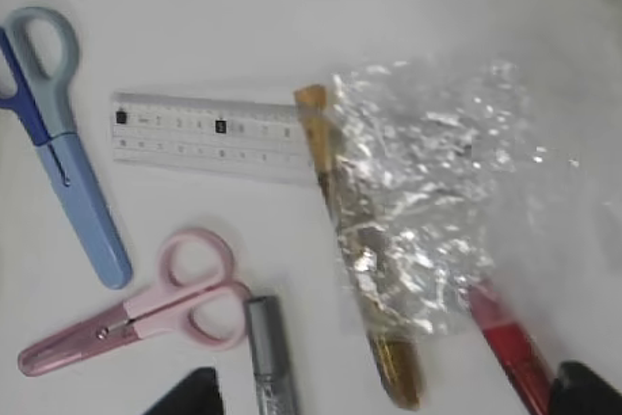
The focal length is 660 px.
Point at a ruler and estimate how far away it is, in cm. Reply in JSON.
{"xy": [251, 140], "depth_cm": 26.4}
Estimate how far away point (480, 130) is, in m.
0.244
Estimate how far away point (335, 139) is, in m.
0.249
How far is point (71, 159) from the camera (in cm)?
29.1
